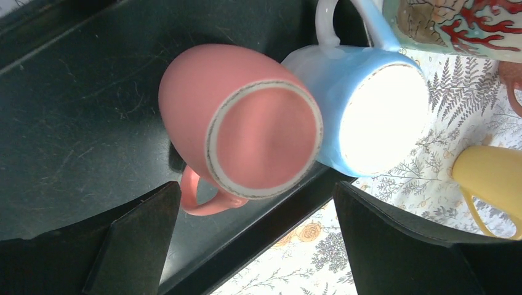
Which side of the yellow mug @ (486, 172) do I put my fingers on to slide it closer to the gripper, right or left, in the camera view?

right

Would moving the gripper left in the camera's view bring it closer to the yellow mug @ (486, 172)?

no

